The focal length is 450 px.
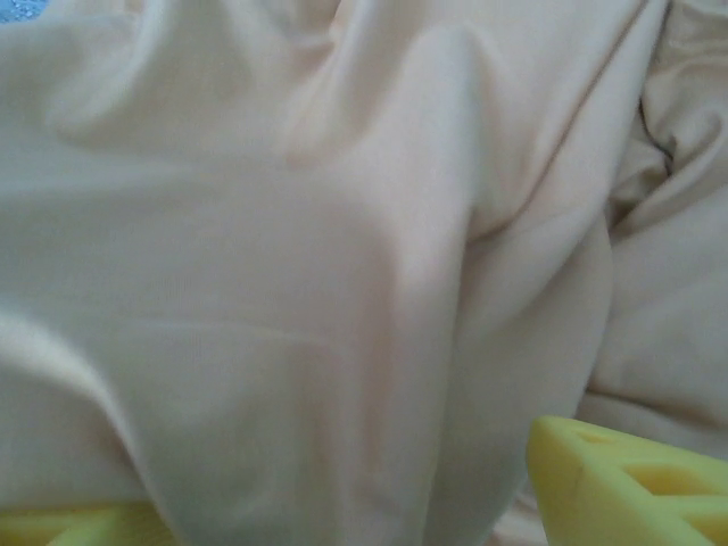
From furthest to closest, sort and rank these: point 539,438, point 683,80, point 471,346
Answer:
point 683,80
point 471,346
point 539,438

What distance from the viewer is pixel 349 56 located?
0.140m

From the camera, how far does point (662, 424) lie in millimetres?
117

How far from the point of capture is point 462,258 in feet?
0.357

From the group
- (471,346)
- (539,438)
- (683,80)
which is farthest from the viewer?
(683,80)

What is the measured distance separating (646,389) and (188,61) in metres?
0.167

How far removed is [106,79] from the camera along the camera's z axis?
0.448 ft

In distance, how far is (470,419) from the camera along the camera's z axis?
0.108m

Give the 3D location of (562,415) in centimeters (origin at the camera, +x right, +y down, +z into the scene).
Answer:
(4.9, 3.5, 10.9)

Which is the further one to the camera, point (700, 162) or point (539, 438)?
point (700, 162)

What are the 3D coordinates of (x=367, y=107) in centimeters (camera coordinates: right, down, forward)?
(0.1, -5.3, 14.1)

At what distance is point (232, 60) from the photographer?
147 millimetres

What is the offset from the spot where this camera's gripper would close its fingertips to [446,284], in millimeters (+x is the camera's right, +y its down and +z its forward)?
(18, -33, 11)

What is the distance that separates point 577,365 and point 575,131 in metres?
0.065

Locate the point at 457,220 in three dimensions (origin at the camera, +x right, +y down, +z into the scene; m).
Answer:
(0.023, -0.013, 0.109)

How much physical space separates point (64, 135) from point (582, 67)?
0.151 metres

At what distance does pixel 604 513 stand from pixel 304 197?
10.0 centimetres

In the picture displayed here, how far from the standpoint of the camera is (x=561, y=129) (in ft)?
0.408

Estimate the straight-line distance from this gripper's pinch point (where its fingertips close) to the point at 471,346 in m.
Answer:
0.035

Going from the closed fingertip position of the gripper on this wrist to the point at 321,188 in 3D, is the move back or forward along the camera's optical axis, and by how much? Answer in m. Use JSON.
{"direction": "forward", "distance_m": 0.037}

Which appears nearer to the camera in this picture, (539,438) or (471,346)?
(539,438)

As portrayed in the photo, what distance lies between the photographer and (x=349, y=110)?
13.9 centimetres

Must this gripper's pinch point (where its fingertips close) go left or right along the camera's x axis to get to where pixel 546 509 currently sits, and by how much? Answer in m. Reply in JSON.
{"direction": "right", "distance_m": 0.034}

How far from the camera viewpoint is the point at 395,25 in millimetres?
145

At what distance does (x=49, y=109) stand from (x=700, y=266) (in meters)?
0.193
